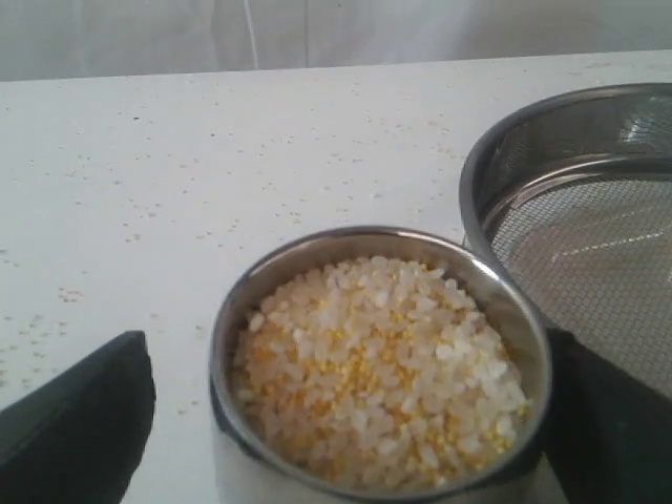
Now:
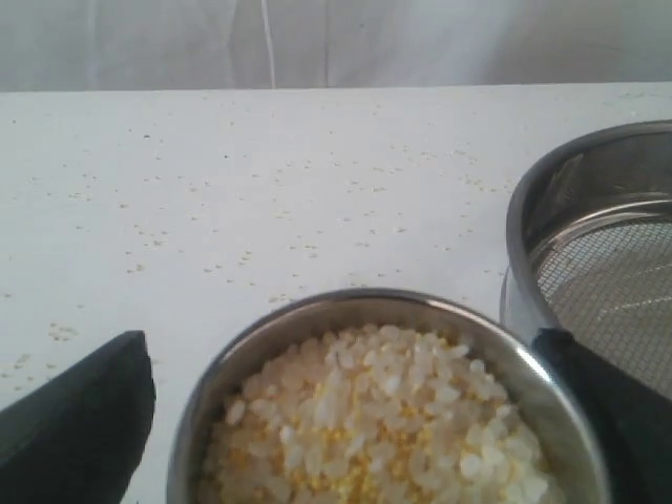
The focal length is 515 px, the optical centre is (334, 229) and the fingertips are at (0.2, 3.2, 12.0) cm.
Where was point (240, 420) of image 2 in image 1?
[260, 328]
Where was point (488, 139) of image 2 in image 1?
[459, 110]
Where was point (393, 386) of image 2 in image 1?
[382, 300]
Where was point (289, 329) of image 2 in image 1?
[296, 260]
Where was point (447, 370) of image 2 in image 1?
[427, 287]
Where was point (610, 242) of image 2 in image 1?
[564, 199]
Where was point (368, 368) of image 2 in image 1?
[361, 287]
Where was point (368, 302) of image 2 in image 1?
[361, 238]
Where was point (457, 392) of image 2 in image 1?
[434, 303]
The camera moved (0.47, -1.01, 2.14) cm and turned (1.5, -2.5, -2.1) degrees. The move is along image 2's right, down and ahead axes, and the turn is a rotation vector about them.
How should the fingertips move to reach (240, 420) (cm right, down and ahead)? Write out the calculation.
Match in image 1: (260, 328)
Lens distortion: small
With the camera's turn undone = (260, 328) rotated by (-1.5, 2.5, 2.1) degrees = (279, 339)
Shift in y = 339 - 420 = -81 px
Pixels from centre = 339 - 229 = 110 px
Depth = (focal length * move down - pixels from centre * move ahead) / shift = (515 * (-1.01) - 110 * 2.14) / (-81) = (-520.15 - 235.4) / (-81) = -755.55 / (-81) = 9.3 cm
Right of the camera = (x - centre x) * depth / focal length = (240 - 334) * 9.3 / 515 = -1.7 cm
Down from the camera = (y - centre y) * depth / focal length = (420 - 229) * 9.3 / 515 = 3.4 cm
From the fingertips = (right, down, depth) - fingertips = (-1.7, 3.4, 9.3) - (0.2, 3.2, 12.0) = (-1.9, 0.2, -2.7) cm
Between the fingers? maybe
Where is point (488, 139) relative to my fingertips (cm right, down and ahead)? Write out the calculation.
Match in image 1: (459, 110)
Lens distortion: small, but the parallax is too slight for a reliable depth
Depth ~ 34.1 cm
Right of the camera = (x - centre x) * depth / focal length = (488 - 334) * 34.1 / 515 = 10.2 cm
Down from the camera = (y - centre y) * depth / focal length = (139 - 229) * 34.1 / 515 = -6.0 cm
From the fingertips = (right, down, depth) - fingertips = (10.2, -6.0, 34.1) - (0.2, 3.2, 12.0) = (10.0, -9.2, 22.1) cm
Between the fingers? no
